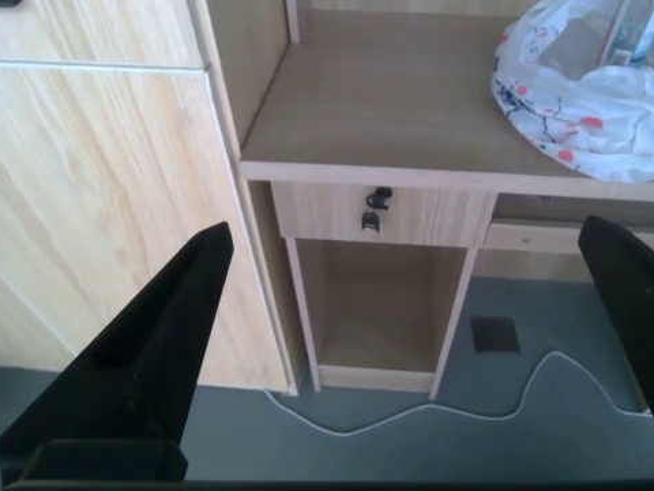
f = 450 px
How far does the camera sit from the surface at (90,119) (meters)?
0.539 meters.
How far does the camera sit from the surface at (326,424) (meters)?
1.012 meters.
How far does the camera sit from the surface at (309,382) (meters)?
1.074 meters.
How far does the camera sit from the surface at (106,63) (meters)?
0.486 meters.
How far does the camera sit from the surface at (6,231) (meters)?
0.712 meters.
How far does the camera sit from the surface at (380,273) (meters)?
1.126 meters.
